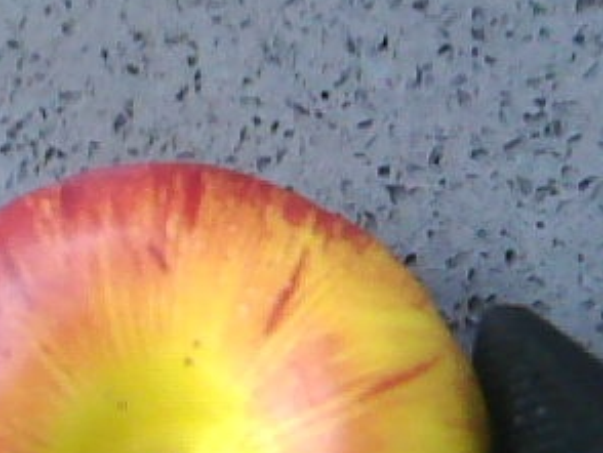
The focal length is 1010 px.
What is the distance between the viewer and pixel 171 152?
6.47 inches

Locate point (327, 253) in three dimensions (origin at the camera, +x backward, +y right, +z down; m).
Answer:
(-0.107, 0.003, 0.003)

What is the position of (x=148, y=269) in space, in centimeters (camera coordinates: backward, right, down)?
(-10.1, -1.5, 0.4)

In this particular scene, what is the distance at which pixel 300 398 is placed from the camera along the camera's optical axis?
100 millimetres

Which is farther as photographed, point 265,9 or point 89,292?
point 265,9

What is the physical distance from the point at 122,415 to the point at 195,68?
8.2cm

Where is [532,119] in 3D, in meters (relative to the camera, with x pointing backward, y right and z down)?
(-0.171, 0.037, -0.018)

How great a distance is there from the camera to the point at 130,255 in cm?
10.2

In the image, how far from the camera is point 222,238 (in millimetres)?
104

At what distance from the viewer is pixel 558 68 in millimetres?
173

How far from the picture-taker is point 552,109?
172 millimetres

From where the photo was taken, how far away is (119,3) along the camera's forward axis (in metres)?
0.168

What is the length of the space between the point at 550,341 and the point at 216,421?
0.037 metres

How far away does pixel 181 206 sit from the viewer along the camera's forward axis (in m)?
0.106

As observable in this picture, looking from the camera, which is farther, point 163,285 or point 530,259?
point 530,259

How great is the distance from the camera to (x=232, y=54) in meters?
0.168

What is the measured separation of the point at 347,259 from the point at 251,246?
0.42 inches

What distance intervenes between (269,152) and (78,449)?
0.257 feet

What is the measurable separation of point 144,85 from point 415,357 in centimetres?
7.9
